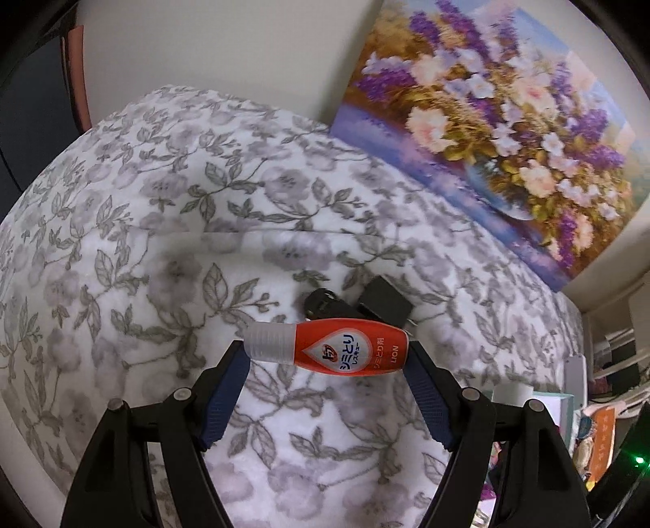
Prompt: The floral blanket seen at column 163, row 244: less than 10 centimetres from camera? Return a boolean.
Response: False

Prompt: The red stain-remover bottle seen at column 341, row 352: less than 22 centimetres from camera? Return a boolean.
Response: True

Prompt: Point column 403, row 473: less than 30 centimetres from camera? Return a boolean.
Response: True

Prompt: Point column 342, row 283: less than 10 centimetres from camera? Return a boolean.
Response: False

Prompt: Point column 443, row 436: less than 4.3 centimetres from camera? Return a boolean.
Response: False

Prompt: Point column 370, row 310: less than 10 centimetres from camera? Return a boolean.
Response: False

